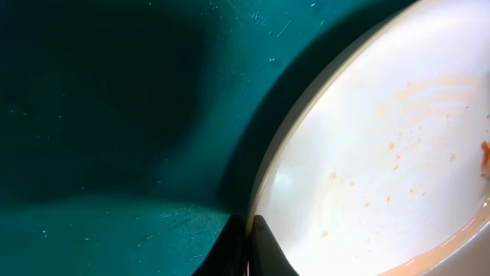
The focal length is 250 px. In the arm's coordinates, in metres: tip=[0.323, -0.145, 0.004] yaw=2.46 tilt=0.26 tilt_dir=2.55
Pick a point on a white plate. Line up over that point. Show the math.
White plate: at (371, 192)
Where the gripper would land: (239, 213)
Error right in the image ~ 0.061 m
Error up in the image ~ 0.001 m
Image right, in the arm's axes = (cos(yaw), sin(yaw)) = (cos(2.46), sin(2.46)) = (-0.777, 0.630)
Image up, in the arm's axes = (-sin(yaw), cos(yaw)) = (-0.630, -0.777)
Move = error right * image right + error up * image up = 0.061 * (-0.777, 0.630) + 0.001 * (-0.630, -0.777) = (-0.048, 0.038) m
Goal = tip + move = (0.323, -0.145) + (-0.048, 0.038) = (0.275, -0.107) m
Length of the move = sqrt((-0.048)**2 + 0.038**2) = 0.061 m
Lined up already (within 0.02 m)? 0.061 >= 0.02, so no
